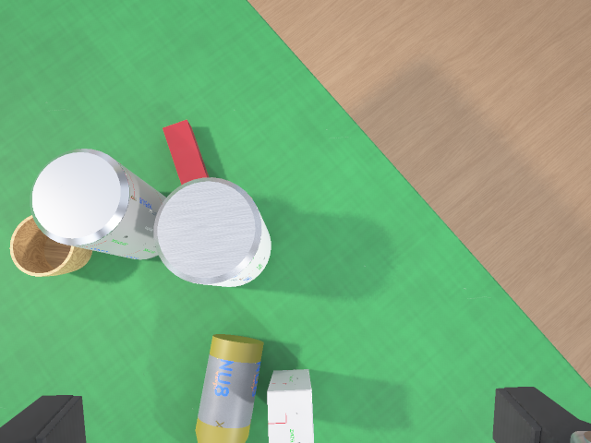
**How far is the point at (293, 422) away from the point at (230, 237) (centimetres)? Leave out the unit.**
13.5

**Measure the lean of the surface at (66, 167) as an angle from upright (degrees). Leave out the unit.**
90

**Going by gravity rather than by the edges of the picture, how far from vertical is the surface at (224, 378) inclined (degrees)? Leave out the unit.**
83

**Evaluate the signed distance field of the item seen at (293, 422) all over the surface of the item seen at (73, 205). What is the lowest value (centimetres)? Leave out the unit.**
14.7

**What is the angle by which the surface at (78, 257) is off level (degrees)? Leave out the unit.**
84

